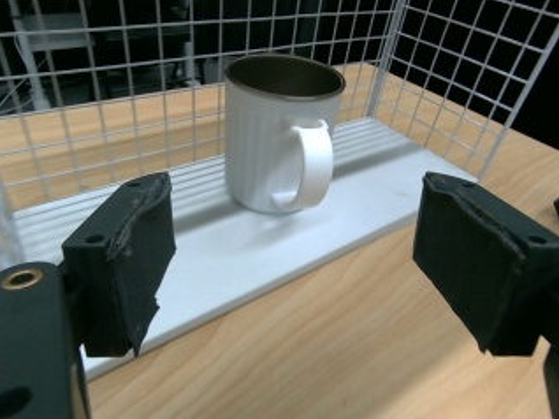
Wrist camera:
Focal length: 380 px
Give an estimate of the overall length of the mug. Reply in plain English.
Answer: Looks like 13 cm.
Checking: how far is the mug from my camera right now? Reply in plain English.
Answer: Roughly 26 cm.
